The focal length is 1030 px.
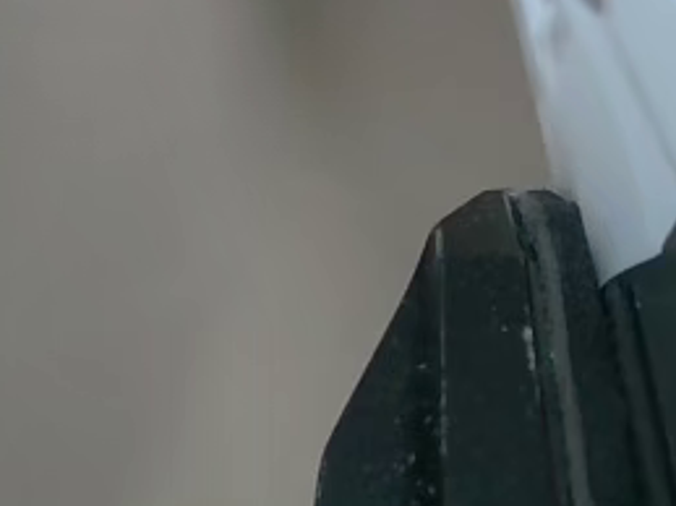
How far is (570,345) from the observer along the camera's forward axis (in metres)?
0.068

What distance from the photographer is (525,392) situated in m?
0.064

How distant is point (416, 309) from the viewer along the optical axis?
2.96 inches

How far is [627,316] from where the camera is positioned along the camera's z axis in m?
0.068

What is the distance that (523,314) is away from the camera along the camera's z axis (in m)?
0.069

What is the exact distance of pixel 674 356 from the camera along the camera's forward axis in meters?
0.065

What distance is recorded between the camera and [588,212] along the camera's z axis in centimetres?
8.1
